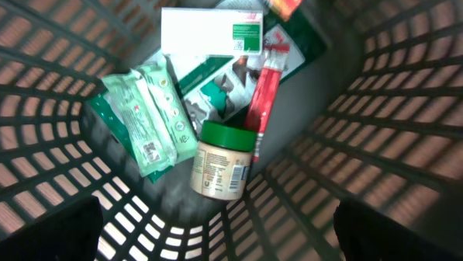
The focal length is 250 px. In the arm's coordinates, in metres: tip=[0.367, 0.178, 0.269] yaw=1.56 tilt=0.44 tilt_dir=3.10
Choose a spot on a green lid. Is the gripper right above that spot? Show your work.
Green lid: pixel (231, 137)
Going straight down, the gripper lands at: (213, 149)
Gap right in the image: about 0.020 m
Gap up in the image: about 0.013 m
Image right, in the arm's axes = (cos(yaw), sin(yaw)) = (cos(1.56), sin(1.56)) = (0.011, 1.000)
Image up, in the arm's axes = (-sin(yaw), cos(yaw)) = (-1.000, 0.011)
Move = gap right * image right + gap up * image up = 0.020 * (0.011, 1.000) + 0.013 * (-1.000, 0.011) = (-0.013, 0.020) m
Target = tip + move = (0.367, 0.178) + (-0.013, 0.020) = (0.354, 0.198) m
Length of the move = sqrt((-0.013)^2 + 0.020^2) = 0.024 m
Lined up (within 0.02 m)? 0.024 >= 0.02, so no
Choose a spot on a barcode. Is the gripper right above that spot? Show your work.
Barcode: pixel (238, 171)
Going straight down, the gripper lands at: (213, 149)
Gap right in the image: about 0.028 m
Gap up in the image: about -0.025 m
Image right, in the arm's axes = (cos(yaw), sin(yaw)) = (cos(1.56), sin(1.56)) = (0.011, 1.000)
Image up, in the arm's axes = (-sin(yaw), cos(yaw)) = (-1.000, 0.011)
Move = gap right * image right + gap up * image up = 0.028 * (0.011, 1.000) + (-0.025) * (-1.000, 0.011) = (0.025, 0.028) m
Target = tip + move = (0.367, 0.178) + (0.025, 0.028) = (0.392, 0.206) m
Length of the move = sqrt(0.025^2 + 0.028^2) = 0.038 m
Lined up (within 0.02 m)? 0.038 >= 0.02, so no
